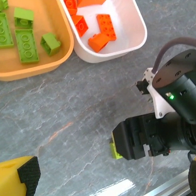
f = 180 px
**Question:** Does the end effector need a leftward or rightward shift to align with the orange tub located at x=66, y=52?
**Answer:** left

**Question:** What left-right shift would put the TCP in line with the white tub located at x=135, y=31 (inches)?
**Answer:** 1.8 inches right

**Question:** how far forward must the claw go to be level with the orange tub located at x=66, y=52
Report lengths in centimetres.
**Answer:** 26.0 centimetres

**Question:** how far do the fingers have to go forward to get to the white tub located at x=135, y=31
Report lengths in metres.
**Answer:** 0.366 metres

